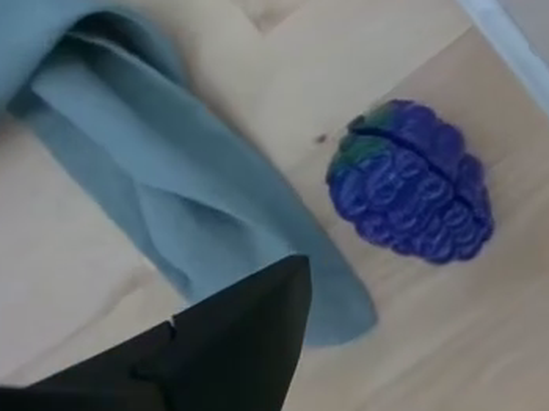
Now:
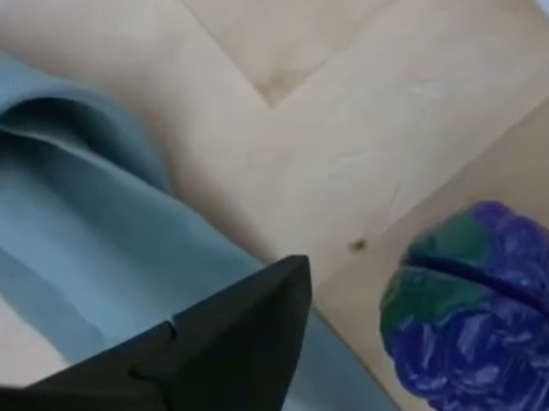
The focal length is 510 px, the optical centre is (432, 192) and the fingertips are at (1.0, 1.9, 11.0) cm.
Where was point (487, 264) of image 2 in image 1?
[392, 129]
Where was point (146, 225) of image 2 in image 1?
[169, 109]
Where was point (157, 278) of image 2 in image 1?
[178, 152]
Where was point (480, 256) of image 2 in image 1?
[389, 124]
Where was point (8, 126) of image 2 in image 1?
[79, 33]
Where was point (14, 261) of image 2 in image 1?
[78, 131]
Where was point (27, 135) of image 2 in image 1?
[89, 41]
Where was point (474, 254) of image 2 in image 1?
[385, 124]
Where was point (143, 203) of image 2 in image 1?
[167, 94]
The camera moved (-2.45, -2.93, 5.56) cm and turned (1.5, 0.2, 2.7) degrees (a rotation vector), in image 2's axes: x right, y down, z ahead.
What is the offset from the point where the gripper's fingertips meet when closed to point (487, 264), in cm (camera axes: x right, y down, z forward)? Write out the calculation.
In image 1: (392, 129)
Lens distortion: small
With the camera's turn undone = (392, 129) rotated by (-1.5, -0.2, -2.7) degrees = (388, 144)
Parallax in y = 144 - 264 = -120 px
Pixels from centre = 144 - 192 = -48 px
Depth = (focal length * move down - pixels from centre * move ahead) / parallax = (510 * (-2.93) - (-48) * 5.56) / (-120) = (-1494.3 - (-266.88)) / (-120) = -1227.42 / (-120) = 10.2 cm
Right of the camera = (x - centre x) * depth / focal length = (487 - 432) * 10.2 / 510 = 1.1 cm
Down from the camera = (y - centre y) * depth / focal length = (264 - 192) * 10.2 / 510 = 1.4 cm
From the fingertips = (right, down, depth) - fingertips = (1.1, 1.4, 10.2) - (1.0, 1.9, 11.0) = (0.1, -0.5, -0.8) cm
Would the fingertips close on that exact spot? yes
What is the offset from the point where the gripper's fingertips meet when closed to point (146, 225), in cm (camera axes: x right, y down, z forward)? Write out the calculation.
In image 1: (169, 109)
Lens distortion: small
With the camera's turn undone = (169, 109) rotated by (-1.5, -0.2, -2.7) degrees = (164, 135)
Parallax in y = 135 - 225 = -90 px
Pixels from centre = 135 - 192 = -57 px
Depth = (focal length * move down - pixels from centre * move ahead) / parallax = (510 * (-2.93) - (-57) * 5.56) / (-90) = (-1494.3 - (-316.92)) / (-90) = -1177.38 / (-90) = 13.1 cm
Right of the camera = (x - centre x) * depth / focal length = (146 - 432) * 13.1 / 510 = -7.3 cm
Down from the camera = (y - centre y) * depth / focal length = (225 - 192) * 13.1 / 510 = 0.8 cm
From the fingertips = (right, down, depth) - fingertips = (-7.3, 0.8, 13.1) - (1.0, 1.9, 11.0) = (-8.3, -1.1, 2.1) cm
Would the fingertips close on that exact spot? no
